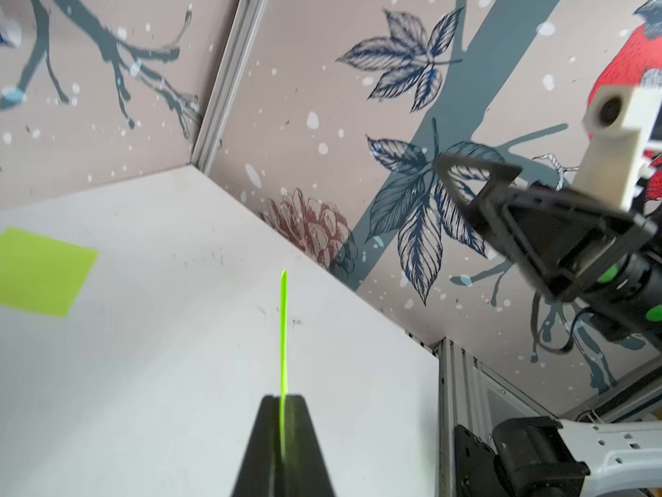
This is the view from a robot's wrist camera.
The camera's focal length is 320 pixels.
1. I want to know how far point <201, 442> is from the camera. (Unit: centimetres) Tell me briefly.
Somewhere near 34.8 cm.
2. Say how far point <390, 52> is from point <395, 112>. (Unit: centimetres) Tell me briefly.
Close to 10.3 cm.
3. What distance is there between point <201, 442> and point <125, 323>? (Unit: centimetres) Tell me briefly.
Straight line: 16.9 cm.
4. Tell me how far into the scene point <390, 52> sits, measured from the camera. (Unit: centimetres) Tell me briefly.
It's 60.4 cm away.
